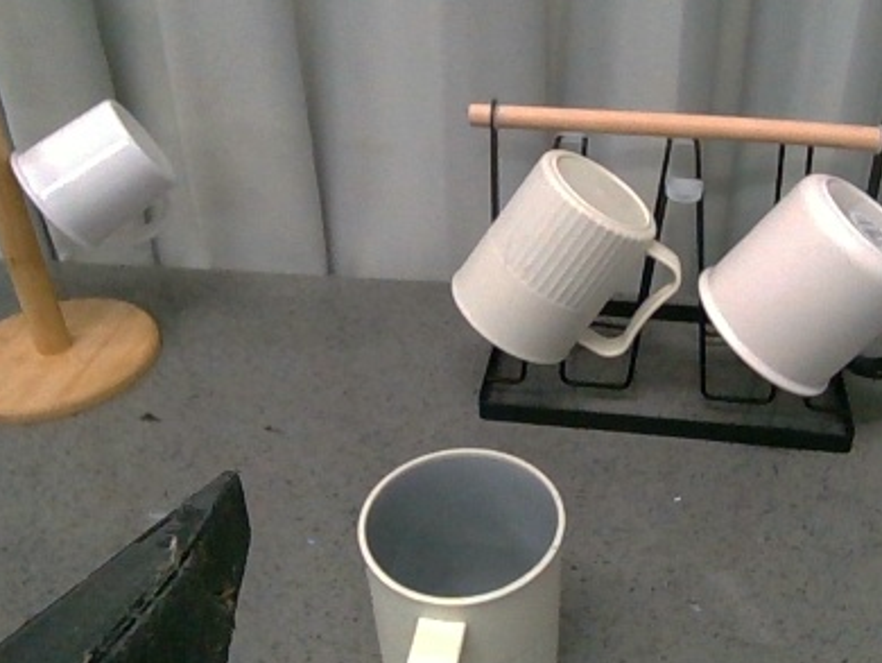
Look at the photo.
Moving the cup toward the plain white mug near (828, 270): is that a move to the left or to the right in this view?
right
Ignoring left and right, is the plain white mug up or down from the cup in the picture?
up
